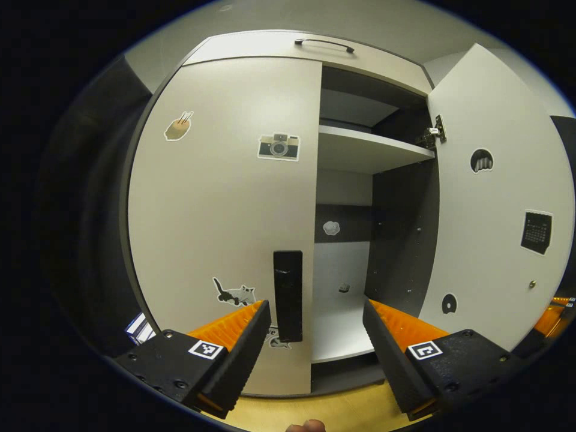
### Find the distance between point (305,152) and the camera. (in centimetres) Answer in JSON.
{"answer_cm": 21.5}

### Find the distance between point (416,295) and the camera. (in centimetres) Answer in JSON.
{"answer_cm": 28.6}

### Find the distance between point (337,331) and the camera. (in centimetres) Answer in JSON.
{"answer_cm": 32.0}

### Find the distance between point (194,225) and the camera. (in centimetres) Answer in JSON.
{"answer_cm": 21.0}

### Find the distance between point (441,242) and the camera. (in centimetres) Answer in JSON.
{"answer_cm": 24.9}

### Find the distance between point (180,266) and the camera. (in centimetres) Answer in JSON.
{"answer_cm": 20.9}

